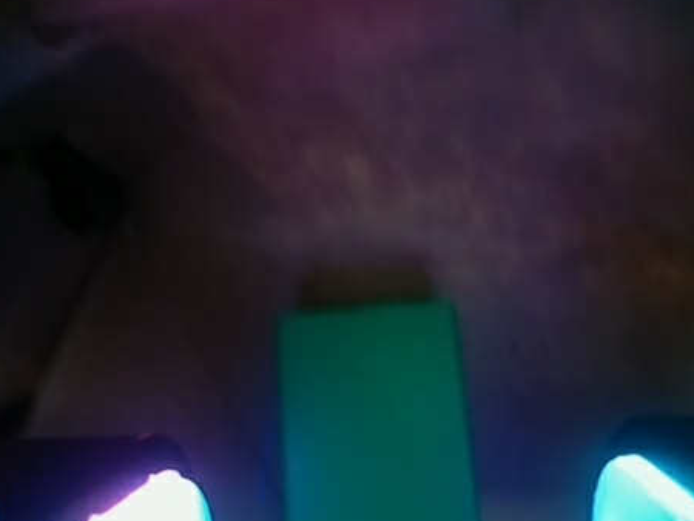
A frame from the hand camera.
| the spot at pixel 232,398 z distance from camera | 9.9 cm |
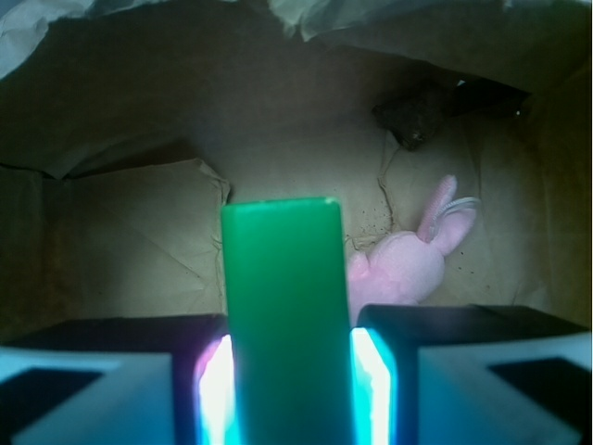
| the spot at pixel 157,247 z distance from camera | 18.1 cm |
